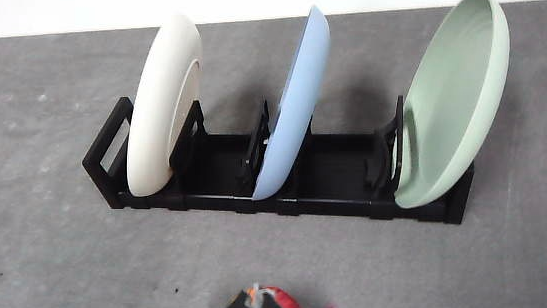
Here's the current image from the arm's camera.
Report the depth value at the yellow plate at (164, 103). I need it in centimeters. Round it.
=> From where the picture was taken, the yellow plate at (164, 103) is about 41 centimetres away.
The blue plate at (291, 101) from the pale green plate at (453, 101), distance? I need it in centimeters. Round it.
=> The distance from the blue plate at (291, 101) to the pale green plate at (453, 101) is 17 centimetres.
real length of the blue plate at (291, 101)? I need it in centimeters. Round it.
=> The overall length of the blue plate at (291, 101) works out to 17 centimetres.
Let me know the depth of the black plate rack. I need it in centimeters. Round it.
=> Looking through the camera, the black plate rack is about 56 centimetres away.
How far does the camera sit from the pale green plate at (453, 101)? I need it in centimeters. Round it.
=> The pale green plate at (453, 101) appears at a camera distance of 43 centimetres.
